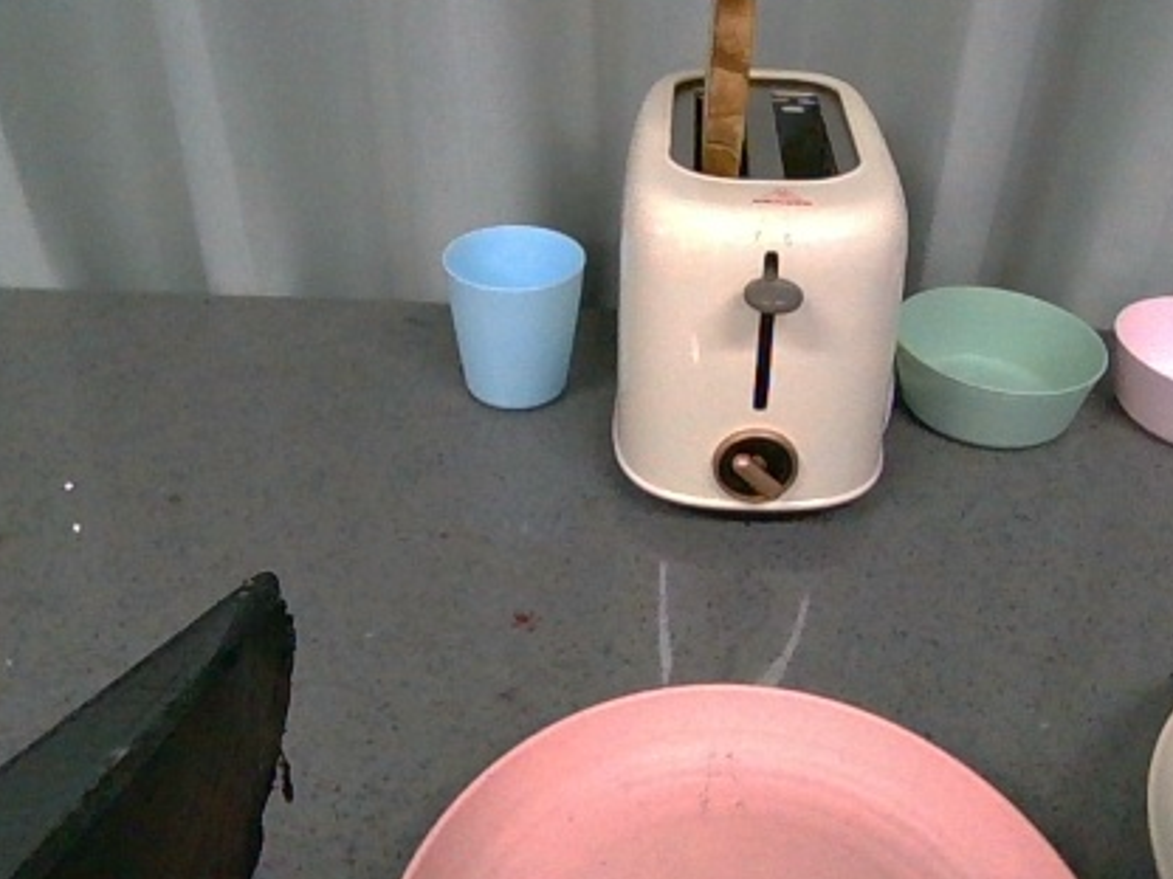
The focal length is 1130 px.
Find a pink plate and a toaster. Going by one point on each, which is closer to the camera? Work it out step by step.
Pink plate: at (723, 857), depth ≈ 40.0 cm
Toaster: at (759, 271), depth ≈ 47.9 cm
Comparison: 40.0 < 47.9
Closer: pink plate
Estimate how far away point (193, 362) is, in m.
0.676
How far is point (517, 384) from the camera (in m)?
0.630
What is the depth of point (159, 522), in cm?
54.7
